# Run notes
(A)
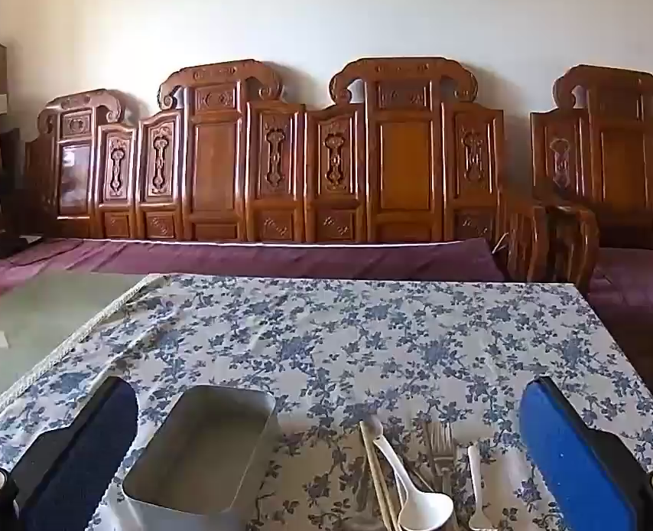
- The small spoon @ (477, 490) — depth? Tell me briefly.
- 44.3 cm, roughly.
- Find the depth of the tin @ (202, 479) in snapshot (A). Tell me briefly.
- Its depth is about 48.5 cm.
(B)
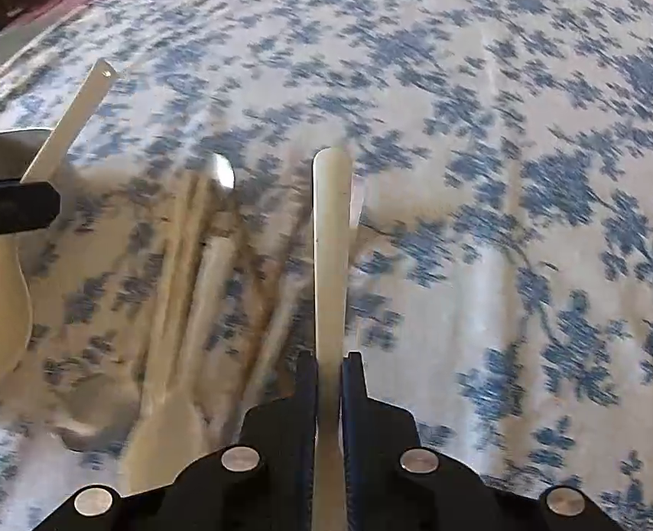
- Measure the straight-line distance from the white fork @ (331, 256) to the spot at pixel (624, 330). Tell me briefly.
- ~15.7 cm
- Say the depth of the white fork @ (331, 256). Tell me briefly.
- Depth: 13.8 cm.
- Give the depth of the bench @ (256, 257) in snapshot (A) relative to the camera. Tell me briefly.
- 153.3 cm from the camera.
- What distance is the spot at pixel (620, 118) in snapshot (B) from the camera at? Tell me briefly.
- Somewhere near 29.0 cm.
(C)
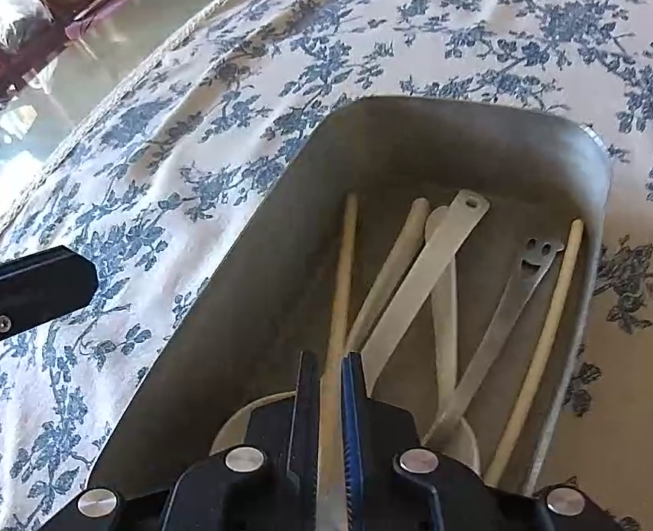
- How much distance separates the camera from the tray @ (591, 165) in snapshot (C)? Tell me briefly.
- 15.6 cm, roughly.
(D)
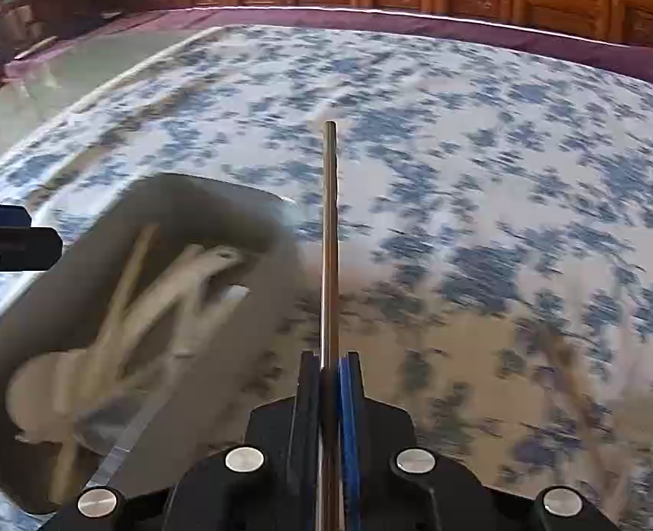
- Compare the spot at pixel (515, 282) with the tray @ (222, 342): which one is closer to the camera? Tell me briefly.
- Should be the tray @ (222, 342).
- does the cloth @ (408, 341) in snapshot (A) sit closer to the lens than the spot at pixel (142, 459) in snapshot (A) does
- no
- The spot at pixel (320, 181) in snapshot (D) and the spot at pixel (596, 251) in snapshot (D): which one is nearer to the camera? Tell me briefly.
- I'd say the spot at pixel (596, 251) in snapshot (D).
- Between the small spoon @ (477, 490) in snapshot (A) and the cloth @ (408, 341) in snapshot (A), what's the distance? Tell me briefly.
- It's about 34.4 cm.
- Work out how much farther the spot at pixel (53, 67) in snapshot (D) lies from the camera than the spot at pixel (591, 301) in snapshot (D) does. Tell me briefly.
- My estimate is 50.5 cm.
